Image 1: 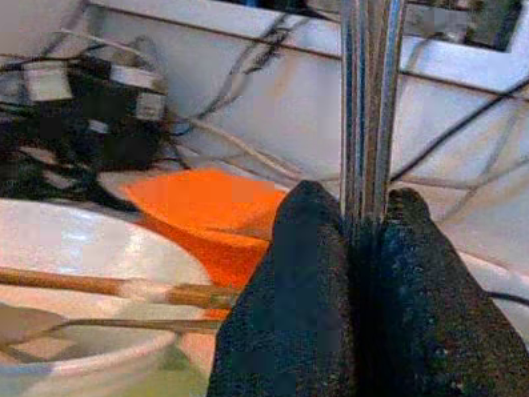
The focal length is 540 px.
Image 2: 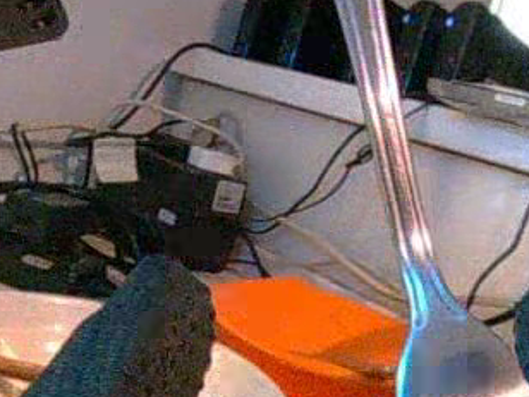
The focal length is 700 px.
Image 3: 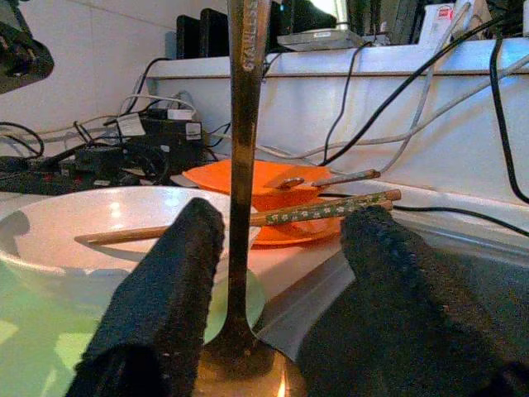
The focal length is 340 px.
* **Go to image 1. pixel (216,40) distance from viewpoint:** 699 mm.
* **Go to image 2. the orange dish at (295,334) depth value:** 521 mm.
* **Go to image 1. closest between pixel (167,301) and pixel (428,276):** Pixel (428,276).
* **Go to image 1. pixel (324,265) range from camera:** 71 mm.
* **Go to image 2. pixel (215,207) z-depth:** 722 mm.
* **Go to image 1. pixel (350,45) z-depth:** 80 mm.
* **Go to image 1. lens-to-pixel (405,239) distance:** 77 mm.
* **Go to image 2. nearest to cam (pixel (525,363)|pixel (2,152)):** Pixel (525,363).
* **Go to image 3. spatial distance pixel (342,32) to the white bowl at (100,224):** 405 mm.
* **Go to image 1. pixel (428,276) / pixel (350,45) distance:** 36 mm.
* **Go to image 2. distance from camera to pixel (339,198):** 710 mm.
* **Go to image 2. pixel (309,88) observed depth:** 750 mm.
